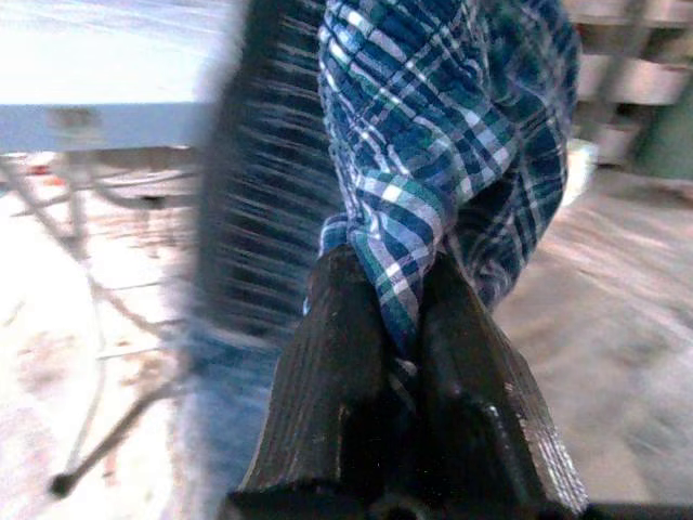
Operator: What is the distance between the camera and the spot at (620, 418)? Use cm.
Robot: 95.9 centimeters
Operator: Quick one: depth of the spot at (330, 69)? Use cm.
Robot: 9.1 centimeters
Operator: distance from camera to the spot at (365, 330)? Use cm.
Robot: 6.0 centimeters
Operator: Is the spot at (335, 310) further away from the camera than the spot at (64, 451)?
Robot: no
